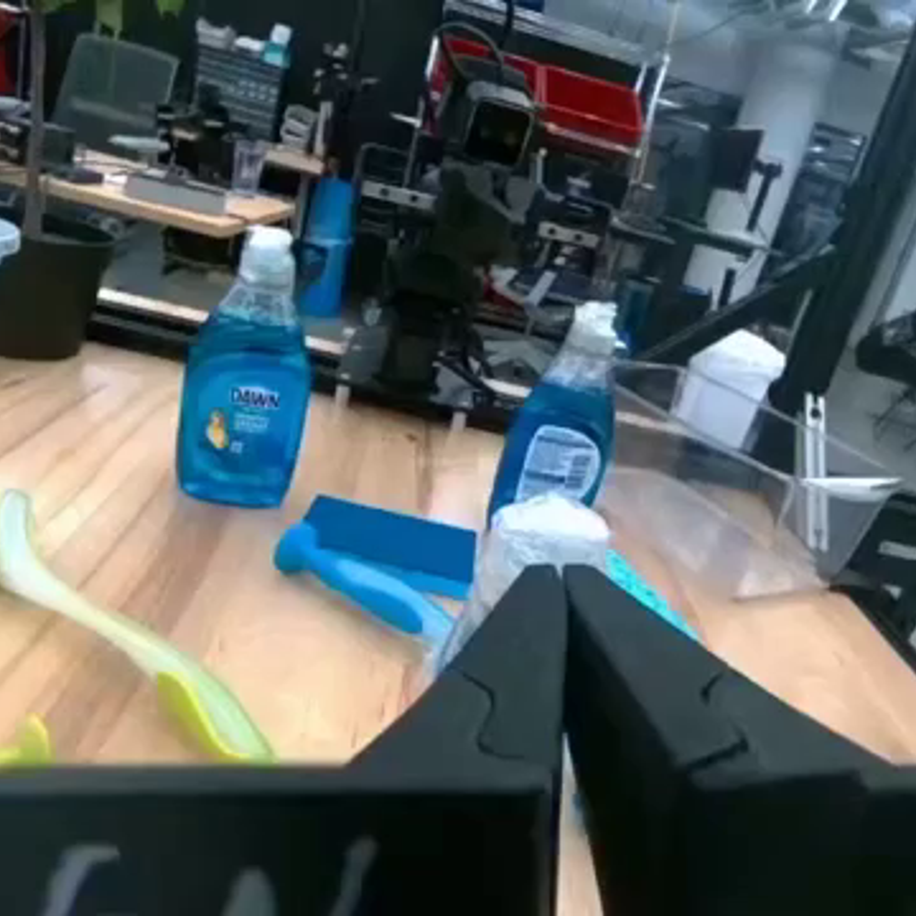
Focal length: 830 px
> Which side would I find the bottle at column 242, row 410 on relative to my fingers, left or right?
left
> What's the approach distance from the fingertips to the bottle at column 242, row 410 (centimeters)? Roughly is fine.
37 cm
